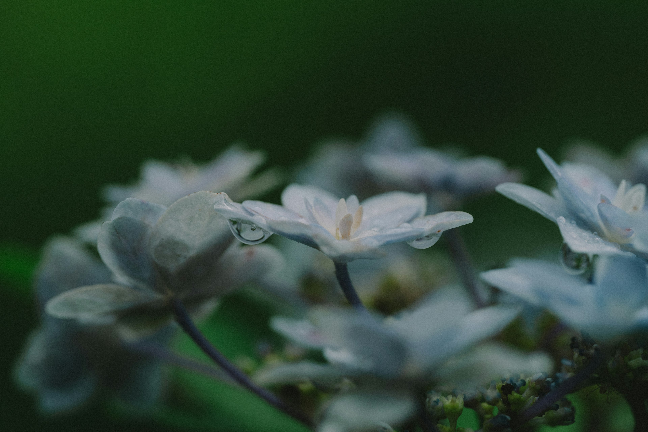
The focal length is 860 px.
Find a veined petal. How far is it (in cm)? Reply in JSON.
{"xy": [97, 301], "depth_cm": 10.3}
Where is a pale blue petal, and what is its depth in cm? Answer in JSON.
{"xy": [300, 374], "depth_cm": 9.2}
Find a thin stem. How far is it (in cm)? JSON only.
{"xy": [229, 366], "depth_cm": 10.8}
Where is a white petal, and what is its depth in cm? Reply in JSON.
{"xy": [491, 366], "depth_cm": 8.9}
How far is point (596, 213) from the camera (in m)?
0.098
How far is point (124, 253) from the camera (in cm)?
10.0
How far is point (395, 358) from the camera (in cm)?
8.4
